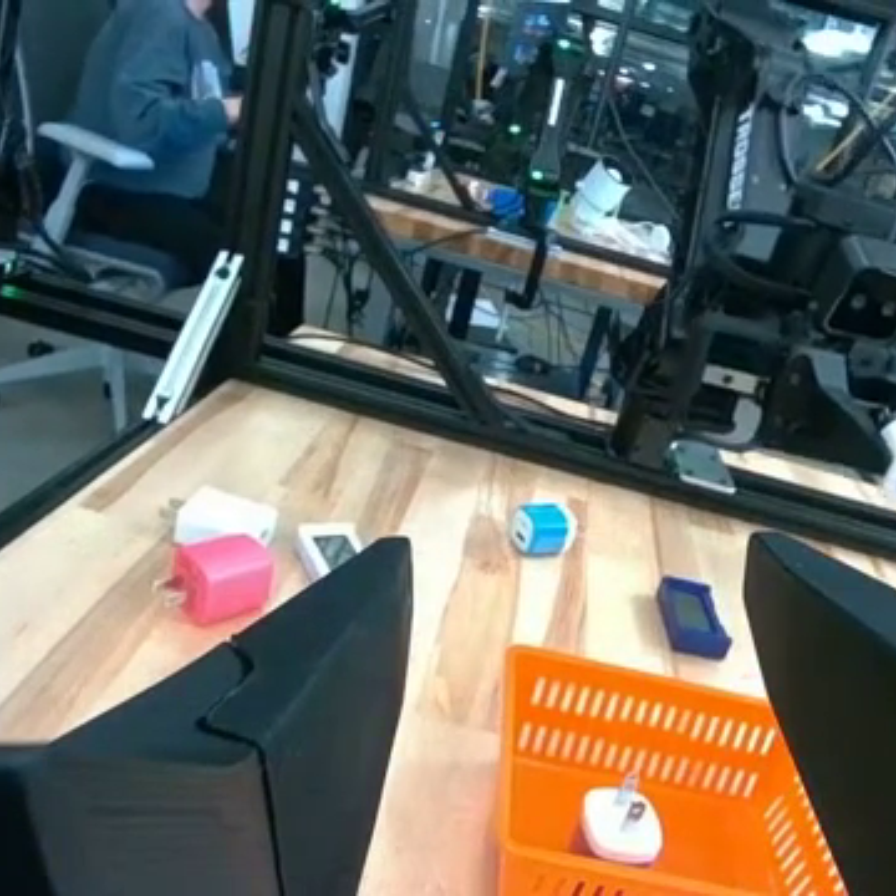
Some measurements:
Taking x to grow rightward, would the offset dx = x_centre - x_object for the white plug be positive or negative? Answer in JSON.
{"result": "negative"}
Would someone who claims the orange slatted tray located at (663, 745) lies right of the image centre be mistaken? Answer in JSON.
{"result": "no"}
